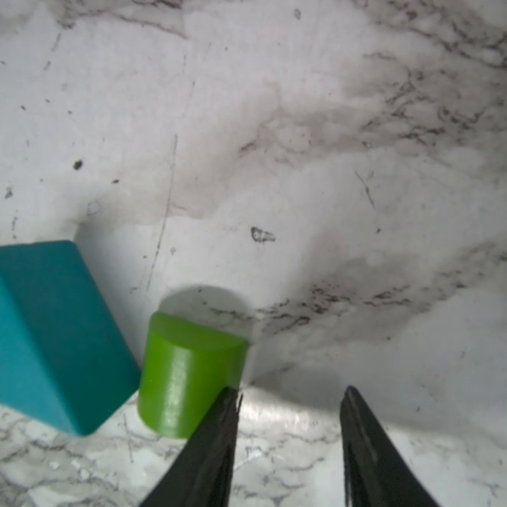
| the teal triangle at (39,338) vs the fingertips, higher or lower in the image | Higher. |
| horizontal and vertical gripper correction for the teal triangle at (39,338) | Left 7.4 centimetres, then up 2.9 centimetres. |
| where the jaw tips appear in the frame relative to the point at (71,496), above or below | Above. |
